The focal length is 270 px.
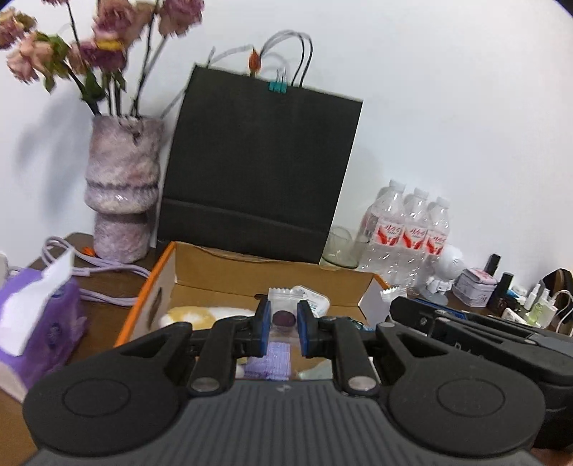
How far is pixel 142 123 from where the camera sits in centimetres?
31.1

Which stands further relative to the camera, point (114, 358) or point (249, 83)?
point (249, 83)

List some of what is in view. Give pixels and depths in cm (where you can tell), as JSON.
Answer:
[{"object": "clear snack packet", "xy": [282, 315]}, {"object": "open cardboard box", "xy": [163, 286], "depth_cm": 31.0}, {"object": "vase", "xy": [121, 186], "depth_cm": 33.2}, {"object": "black paper bag", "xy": [258, 165], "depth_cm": 36.0}]

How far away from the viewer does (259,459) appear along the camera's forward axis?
0.036 m

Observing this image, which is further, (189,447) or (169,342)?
(169,342)

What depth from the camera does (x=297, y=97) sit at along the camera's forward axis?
0.338 meters

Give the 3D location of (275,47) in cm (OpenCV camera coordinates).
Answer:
(-1.6, -34.2, 38.4)

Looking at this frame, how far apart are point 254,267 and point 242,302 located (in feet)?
0.183

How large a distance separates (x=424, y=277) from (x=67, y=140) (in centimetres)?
84.5

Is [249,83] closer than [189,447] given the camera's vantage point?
No

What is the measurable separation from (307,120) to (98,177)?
313mm

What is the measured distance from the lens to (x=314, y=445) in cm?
4.0

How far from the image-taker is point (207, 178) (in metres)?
0.356

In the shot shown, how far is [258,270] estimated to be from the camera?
1.291 ft

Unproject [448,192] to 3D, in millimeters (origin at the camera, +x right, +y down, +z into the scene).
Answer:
(370, -110, 518)

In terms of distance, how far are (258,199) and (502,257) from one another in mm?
747

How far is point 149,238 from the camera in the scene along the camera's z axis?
1.433ft

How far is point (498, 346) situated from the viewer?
0.252 ft
